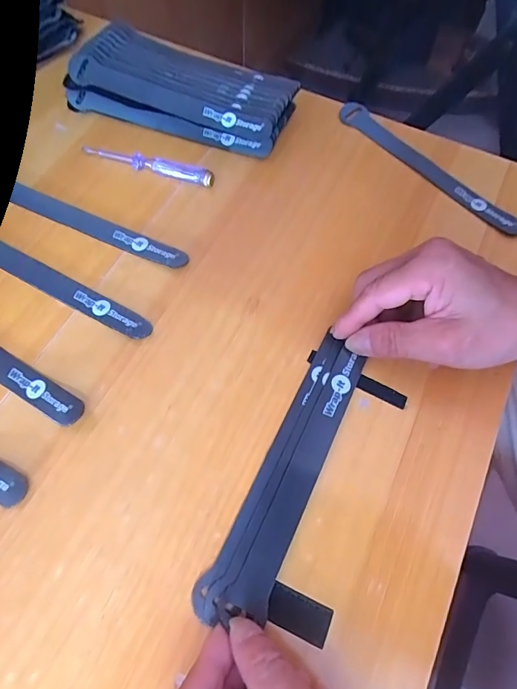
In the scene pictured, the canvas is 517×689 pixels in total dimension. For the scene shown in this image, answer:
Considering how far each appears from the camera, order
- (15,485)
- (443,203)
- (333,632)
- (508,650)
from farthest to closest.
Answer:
(508,650) > (443,203) > (15,485) > (333,632)

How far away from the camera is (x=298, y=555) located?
0.246 meters

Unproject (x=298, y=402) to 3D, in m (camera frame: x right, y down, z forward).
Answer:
(0.027, 0.039, 0.286)

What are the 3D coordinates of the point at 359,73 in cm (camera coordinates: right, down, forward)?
(25.2, -67.4, 106.4)

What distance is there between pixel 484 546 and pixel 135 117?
80.8cm

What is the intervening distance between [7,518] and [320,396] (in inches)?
8.05

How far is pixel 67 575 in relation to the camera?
24.2cm

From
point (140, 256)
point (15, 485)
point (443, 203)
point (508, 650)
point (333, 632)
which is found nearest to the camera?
point (333, 632)

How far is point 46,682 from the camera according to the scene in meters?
0.220

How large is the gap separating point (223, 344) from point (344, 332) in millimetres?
85

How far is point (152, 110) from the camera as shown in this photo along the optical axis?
37.8cm

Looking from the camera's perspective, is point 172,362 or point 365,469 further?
point 172,362

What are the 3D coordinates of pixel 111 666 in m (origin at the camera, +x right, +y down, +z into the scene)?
(-0.077, 0.168, 0.223)

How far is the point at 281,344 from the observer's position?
1.001 feet

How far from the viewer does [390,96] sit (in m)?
1.101

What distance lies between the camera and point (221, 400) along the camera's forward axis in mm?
285

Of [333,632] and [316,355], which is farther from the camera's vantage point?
[316,355]

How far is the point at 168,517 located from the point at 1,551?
96 mm

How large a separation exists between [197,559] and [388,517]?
114 mm

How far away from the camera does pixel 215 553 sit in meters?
0.247

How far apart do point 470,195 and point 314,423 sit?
0.245m

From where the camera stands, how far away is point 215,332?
1.015 ft

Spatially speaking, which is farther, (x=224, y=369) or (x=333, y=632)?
(x=224, y=369)
